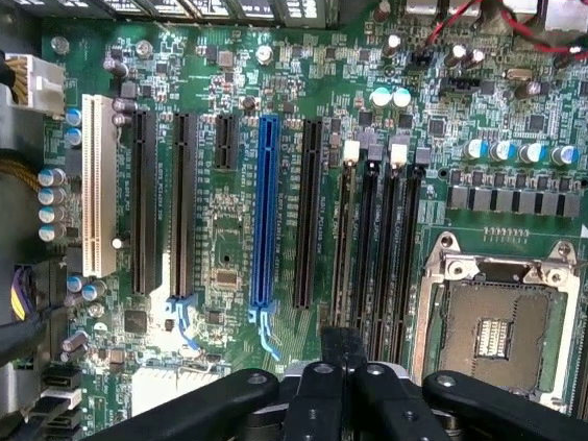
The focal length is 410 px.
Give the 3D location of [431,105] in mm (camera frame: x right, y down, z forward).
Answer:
(65, -54, 192)

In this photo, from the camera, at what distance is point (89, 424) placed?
229 millimetres

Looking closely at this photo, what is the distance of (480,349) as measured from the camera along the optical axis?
0.660 ft

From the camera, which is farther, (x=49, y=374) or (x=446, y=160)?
(x=49, y=374)

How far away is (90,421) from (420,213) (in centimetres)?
21.1

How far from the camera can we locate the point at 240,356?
0.709 ft

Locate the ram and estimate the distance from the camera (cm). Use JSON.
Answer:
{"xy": [341, 277], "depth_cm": 20.3}

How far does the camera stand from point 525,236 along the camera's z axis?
0.19 metres

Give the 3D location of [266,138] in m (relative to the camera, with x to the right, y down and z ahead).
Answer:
(-0.013, -0.038, 0.192)

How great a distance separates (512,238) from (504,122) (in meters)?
0.06

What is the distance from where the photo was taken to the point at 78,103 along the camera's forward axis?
0.21 m

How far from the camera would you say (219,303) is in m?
0.21

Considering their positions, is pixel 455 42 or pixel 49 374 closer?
pixel 455 42

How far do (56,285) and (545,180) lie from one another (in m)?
0.25

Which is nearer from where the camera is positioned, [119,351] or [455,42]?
[455,42]

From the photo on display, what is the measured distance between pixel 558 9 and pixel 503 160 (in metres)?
0.06

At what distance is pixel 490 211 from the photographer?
0.626ft

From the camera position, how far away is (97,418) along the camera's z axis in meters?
0.23

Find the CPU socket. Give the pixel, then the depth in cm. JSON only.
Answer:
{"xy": [496, 328], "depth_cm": 19.9}
